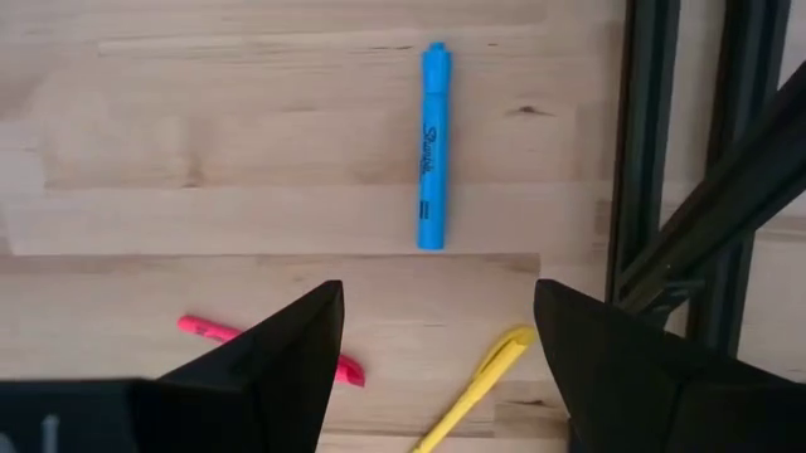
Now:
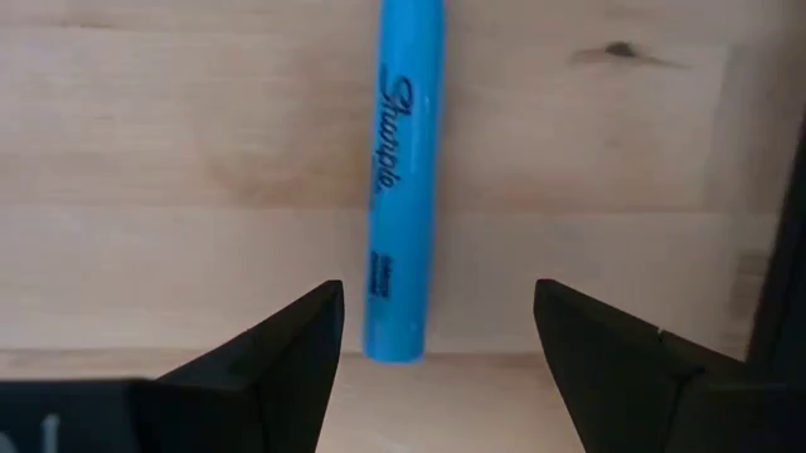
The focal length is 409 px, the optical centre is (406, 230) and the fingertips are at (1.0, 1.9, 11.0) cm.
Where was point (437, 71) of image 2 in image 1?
[446, 123]
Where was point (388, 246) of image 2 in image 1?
[427, 197]
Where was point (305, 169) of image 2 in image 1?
[388, 166]
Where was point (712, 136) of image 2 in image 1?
[574, 146]
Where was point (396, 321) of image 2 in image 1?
[432, 230]
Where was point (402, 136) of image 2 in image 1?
[432, 150]
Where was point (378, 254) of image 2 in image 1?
[423, 201]
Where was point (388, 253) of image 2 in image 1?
[427, 200]
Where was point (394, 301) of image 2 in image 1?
[431, 220]
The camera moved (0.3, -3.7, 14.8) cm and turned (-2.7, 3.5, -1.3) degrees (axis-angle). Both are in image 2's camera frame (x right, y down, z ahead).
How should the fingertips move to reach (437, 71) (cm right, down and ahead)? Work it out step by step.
Same point in image 1: (446, 123)
Lens distortion: small, but the parallax is too slight for a reliable depth
Depth by eye ≈ 10.5 cm
Right of the camera = (x - centre x) * depth / focal length = (437 - 406) * 10.5 / 409 = 0.8 cm
Down from the camera = (y - centre y) * depth / focal length = (71 - 230) * 10.5 / 409 = -4.1 cm
Offset = (right, down, depth) - fingertips = (0.8, -4.1, 10.5) - (1.0, 1.9, 11.0) = (-0.2, -6.0, -0.5) cm
Between the fingers? no
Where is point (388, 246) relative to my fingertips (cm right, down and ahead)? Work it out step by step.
Same point in image 1: (427, 197)
Lens distortion: small
Corrected for the turn = (427, 197) rotated by (2.7, -3.5, 1.3) degrees = (403, 178)
Shift in y = 178 - 246 = -68 px
Pixels from centre = 178 - 230 = -52 px
Depth = (focal length * move down - pixels from centre * move ahead) / shift = (409 * (-3.7) - (-52) * 14.8) / (-68) = (-1513.3 - (-769.6)) / (-68) = -743.7 / (-68) = 10.9 cm
Right of the camera = (x - centre x) * depth / focal length = (388 - 406) * 10.9 / 409 = -0.5 cm
Down from the camera = (y - centre y) * depth / focal length = (246 - 230) * 10.9 / 409 = 0.4 cm
Offset = (right, down, depth) - fingertips = (-0.5, 0.4, 10.9) - (1.0, 1.9, 11.0) = (-1.5, -1.5, -0.1) cm
Between the fingers? maybe
